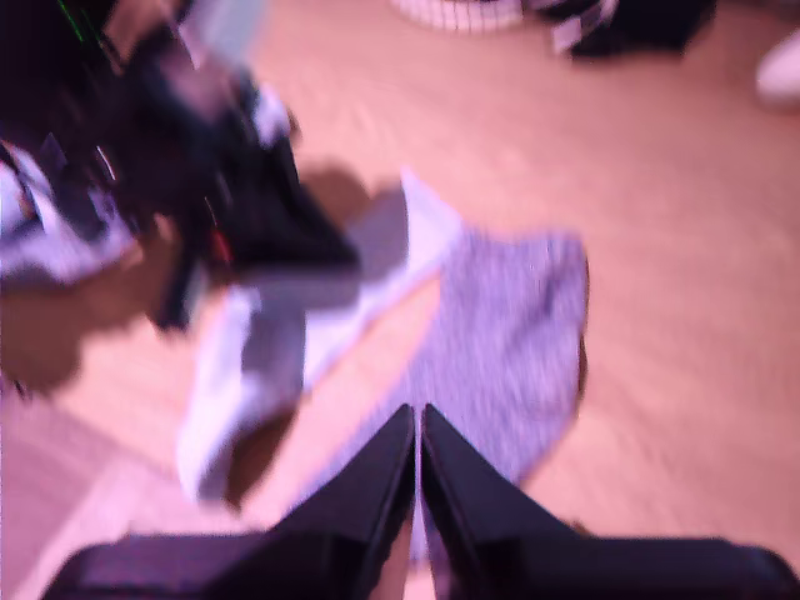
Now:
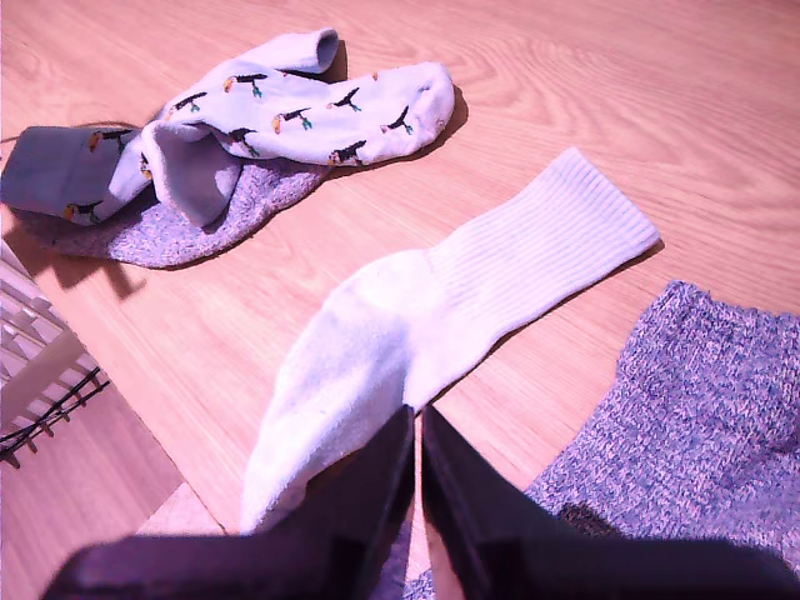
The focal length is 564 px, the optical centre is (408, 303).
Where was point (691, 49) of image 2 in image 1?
[454, 80]
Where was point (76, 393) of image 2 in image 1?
out of view
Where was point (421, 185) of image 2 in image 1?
hidden
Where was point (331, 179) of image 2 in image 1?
hidden
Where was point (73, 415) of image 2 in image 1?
out of view
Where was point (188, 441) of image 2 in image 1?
[122, 418]
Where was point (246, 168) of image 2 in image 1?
hidden
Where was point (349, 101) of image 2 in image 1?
hidden
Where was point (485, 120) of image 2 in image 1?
[317, 141]
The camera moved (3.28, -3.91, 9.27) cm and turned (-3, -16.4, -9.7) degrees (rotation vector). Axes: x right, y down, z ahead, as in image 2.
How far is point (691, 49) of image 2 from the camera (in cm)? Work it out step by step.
Match in image 1: (454, 80)
Lens distortion: small
With the camera's turn undone = (454, 80) rotated by (3, 16.4, 9.7) degrees = (673, 52)
Disparity in x = 673 − 691 = -18 px
Pixels from centre = 673 − 408 = 265 px
Depth = (focal length × move right − pixels from centre × move ahead) / disparity = (564 × 3.28 − 265 × 9.27) / (-18) = (1849.92 − 2456.55) / (-18) = -606.63 / (-18) = 33.7 cm
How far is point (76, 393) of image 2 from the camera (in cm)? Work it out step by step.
Match in image 1: out of view, so can't triangulate
Depth by eye ≈ 129.7 cm
